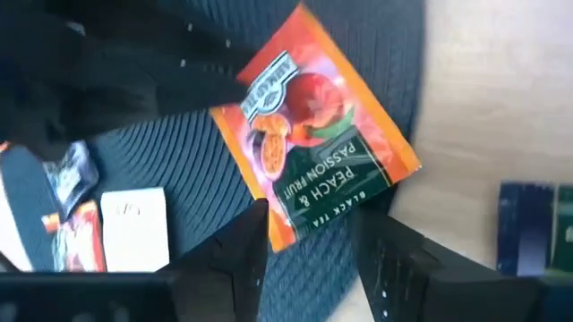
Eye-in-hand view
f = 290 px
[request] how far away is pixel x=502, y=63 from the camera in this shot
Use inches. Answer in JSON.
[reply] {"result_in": 3.4}
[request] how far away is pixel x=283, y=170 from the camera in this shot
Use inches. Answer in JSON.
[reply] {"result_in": 4.6}
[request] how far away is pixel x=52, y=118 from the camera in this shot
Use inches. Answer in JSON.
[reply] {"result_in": 3.9}
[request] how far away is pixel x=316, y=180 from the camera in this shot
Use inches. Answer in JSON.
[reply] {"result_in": 4.2}
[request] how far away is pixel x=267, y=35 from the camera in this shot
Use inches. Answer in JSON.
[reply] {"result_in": 4.8}
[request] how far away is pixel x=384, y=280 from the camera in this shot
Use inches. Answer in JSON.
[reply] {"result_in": 3.2}
